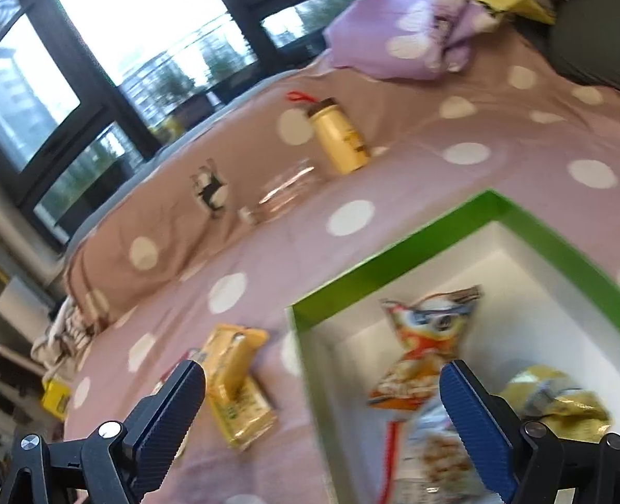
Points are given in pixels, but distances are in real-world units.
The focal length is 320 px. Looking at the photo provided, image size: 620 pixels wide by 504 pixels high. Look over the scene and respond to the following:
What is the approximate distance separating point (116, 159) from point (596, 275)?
1483mm

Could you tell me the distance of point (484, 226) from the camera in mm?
258

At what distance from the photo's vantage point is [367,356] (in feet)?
0.895

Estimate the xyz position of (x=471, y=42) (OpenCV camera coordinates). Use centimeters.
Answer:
(31.0, -42.4, 47.5)

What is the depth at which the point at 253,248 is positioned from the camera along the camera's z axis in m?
0.520

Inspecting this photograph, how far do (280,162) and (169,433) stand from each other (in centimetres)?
56.1

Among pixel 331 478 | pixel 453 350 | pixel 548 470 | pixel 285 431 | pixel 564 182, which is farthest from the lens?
pixel 564 182

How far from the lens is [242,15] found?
0.946m

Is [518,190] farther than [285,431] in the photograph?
Yes

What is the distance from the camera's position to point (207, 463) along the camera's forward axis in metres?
0.265

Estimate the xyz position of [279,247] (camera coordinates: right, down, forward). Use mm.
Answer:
(-45, -6, 480)

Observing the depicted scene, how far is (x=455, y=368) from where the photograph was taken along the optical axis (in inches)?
3.64

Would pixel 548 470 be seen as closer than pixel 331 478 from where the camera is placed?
Yes

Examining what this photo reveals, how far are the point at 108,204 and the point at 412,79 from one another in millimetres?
726

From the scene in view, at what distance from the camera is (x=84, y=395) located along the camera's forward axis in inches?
18.42

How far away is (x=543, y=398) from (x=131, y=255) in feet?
2.378

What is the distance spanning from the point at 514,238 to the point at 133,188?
0.698 metres

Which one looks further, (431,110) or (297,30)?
(297,30)

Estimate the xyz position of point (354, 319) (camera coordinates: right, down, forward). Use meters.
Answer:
(0.040, 0.061, 0.285)

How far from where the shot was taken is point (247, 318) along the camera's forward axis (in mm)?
401

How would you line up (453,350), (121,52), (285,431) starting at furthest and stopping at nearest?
(121,52)
(285,431)
(453,350)

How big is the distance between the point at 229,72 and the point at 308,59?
33.0 cm

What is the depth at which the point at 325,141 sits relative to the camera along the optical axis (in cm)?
55.9
